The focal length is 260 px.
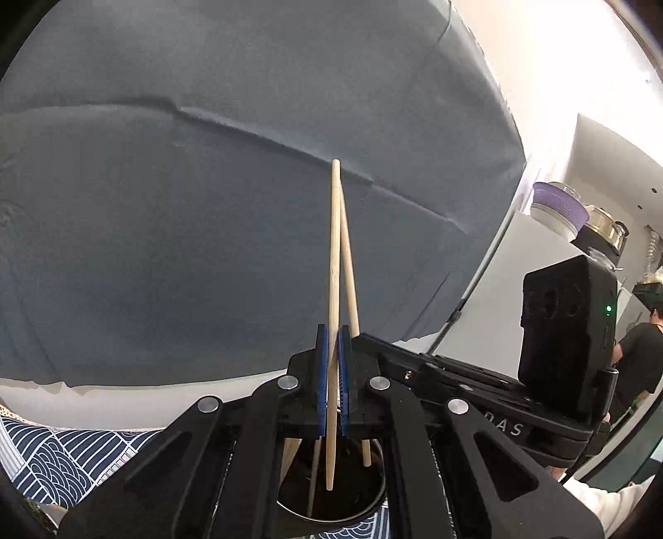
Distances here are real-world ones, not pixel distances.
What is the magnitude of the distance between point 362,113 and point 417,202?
0.161m

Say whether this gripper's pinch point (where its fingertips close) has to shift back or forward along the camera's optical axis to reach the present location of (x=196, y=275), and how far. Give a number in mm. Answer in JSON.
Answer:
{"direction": "forward", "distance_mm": 80}

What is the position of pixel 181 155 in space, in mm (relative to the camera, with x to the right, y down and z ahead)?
(-109, -84, 149)

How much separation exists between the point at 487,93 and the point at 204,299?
1.690ft

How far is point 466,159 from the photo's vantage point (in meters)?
0.354

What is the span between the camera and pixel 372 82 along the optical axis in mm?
197

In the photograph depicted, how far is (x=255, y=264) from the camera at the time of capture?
24.3 cm

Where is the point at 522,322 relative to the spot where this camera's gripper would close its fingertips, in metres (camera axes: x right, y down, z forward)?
(0.141, 0.003, 0.015)

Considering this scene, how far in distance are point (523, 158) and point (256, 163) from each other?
72.8 centimetres

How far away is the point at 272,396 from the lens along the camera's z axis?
6.8 centimetres

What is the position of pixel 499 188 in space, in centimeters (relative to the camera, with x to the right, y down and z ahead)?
(40.7, -19.9, 49.6)

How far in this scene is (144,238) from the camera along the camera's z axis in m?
0.164

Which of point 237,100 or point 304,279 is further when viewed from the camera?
point 304,279

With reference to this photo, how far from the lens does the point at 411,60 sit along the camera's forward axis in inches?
7.82

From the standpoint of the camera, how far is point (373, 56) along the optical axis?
178 millimetres

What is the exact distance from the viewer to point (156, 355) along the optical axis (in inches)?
8.92

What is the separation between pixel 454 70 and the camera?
233 millimetres

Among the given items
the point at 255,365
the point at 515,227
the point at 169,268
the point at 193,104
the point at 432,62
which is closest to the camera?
the point at 193,104

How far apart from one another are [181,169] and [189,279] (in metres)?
0.100

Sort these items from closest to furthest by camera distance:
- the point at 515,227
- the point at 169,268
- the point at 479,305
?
the point at 169,268 → the point at 515,227 → the point at 479,305

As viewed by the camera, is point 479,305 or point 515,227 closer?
point 515,227

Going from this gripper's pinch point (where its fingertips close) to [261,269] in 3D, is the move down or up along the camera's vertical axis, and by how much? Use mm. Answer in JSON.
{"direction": "up", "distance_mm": 36}

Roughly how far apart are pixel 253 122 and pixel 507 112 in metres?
0.513

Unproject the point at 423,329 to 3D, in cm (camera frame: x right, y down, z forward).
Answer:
(25.5, 16.3, 66.3)

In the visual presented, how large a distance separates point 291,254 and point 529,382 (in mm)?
241

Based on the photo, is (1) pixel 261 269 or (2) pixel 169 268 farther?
(1) pixel 261 269

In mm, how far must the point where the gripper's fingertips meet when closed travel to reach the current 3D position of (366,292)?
261
